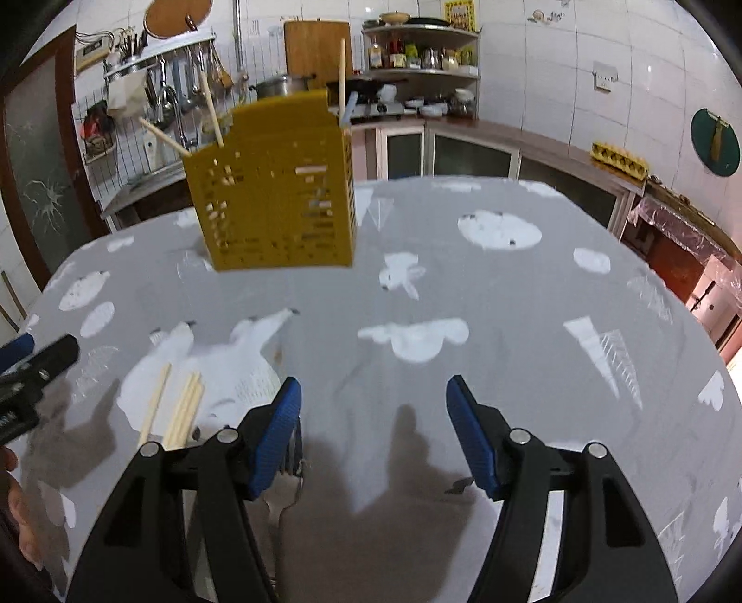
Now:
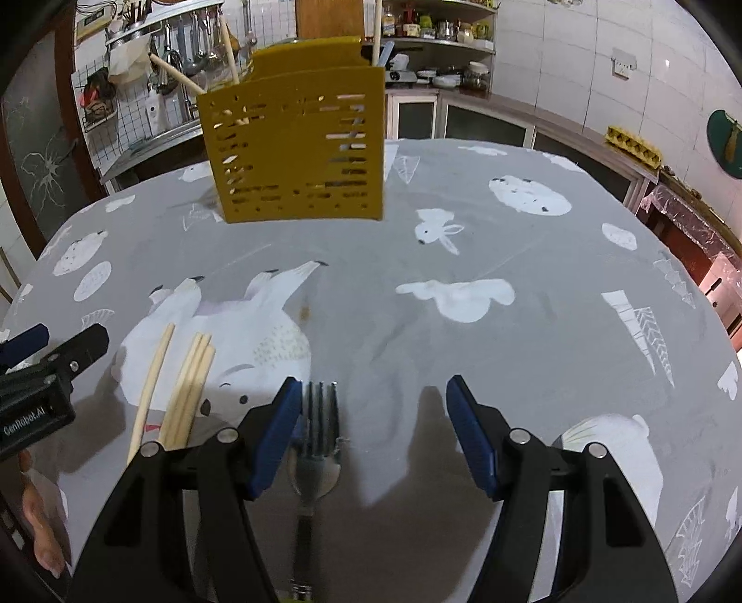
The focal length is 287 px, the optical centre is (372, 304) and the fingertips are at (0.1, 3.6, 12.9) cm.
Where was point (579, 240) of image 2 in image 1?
[545, 270]
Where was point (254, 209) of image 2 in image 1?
[238, 259]
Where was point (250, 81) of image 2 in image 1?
[229, 141]
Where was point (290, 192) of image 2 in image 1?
[269, 244]
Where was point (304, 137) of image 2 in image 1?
[278, 195]
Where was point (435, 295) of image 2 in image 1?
[392, 338]
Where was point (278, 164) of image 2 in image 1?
[257, 220]
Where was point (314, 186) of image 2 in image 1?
[289, 239]
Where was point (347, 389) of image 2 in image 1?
[310, 421]
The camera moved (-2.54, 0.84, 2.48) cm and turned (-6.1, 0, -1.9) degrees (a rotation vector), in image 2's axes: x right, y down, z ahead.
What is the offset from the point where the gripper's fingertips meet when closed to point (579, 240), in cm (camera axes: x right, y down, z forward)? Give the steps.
Same point in image 1: (545, 270)
Lens distortion: too large to triangulate
Estimated depth ≈ 22.4 cm
Right of the camera ≈ 20.6 cm
Down from the camera ≈ -6.4 cm
Offset = (right, down, depth) − fingertips = (20.6, -6.4, 22.4) − (0.1, 3.6, 12.9) = (20.5, -10.0, 9.5) cm
Between the fingers? no
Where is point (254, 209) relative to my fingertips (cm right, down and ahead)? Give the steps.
Same point in image 1: (238, 259)
Lens distortion: noticeable, but triangulation still works here
Without the rotation = (238, 259) rotated by (6.1, 0, 1.9) degrees = (237, 222)
Disparity in x = 237 − 254 = -17 px
Pixels from centre = 237 − 372 = -135 px
Depth = (focal length × move right − pixels from centre × move ahead) / disparity = (287 × (-2.54) − (-135) × 2.48) / (-17) = (-728.98 − (-334.8)) / (-17) = -394.18 / (-17) = 23.2 cm
Right of the camera ≈ -10.6 cm
Down from the camera ≈ -8.6 cm
Offset = (right, down, depth) − fingertips = (-10.6, -8.6, 23.2) − (0.1, 3.6, 12.9) = (-10.7, -12.2, 10.3) cm
Between the fingers? no
